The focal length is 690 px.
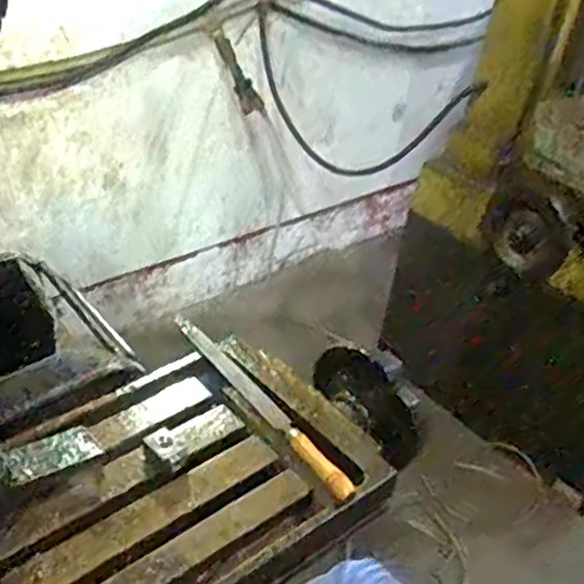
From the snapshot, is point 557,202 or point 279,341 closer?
point 557,202

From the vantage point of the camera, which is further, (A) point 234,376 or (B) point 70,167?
(B) point 70,167

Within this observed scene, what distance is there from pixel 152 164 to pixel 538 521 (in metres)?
1.327

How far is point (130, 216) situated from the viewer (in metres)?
1.969

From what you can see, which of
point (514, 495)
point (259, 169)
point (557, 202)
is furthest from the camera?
point (259, 169)

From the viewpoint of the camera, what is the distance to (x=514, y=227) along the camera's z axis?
126.9 cm

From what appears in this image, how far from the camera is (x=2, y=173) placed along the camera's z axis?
1644 millimetres

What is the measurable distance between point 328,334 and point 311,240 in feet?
1.236

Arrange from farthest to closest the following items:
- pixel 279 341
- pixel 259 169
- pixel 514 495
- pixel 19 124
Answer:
pixel 279 341 → pixel 259 169 → pixel 19 124 → pixel 514 495

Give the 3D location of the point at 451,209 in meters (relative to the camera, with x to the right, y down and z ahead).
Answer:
(0.397, -0.191, 1.805)

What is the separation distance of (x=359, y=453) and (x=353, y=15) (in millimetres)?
1931

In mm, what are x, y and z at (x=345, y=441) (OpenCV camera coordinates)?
(49, 141, 631)

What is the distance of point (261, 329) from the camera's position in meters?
2.433

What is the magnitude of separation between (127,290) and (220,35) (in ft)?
2.367

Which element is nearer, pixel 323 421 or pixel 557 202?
pixel 323 421

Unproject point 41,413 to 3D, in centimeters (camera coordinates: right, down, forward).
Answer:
(-23.0, 11.3, 61.5)

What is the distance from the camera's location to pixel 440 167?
181.1cm

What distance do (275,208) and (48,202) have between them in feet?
2.501

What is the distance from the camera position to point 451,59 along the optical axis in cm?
248.9

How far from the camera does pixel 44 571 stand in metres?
0.492

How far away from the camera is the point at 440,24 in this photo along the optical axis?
237.7 centimetres

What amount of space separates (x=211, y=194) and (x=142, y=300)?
1.234 ft

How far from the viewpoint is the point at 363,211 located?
8.653 feet
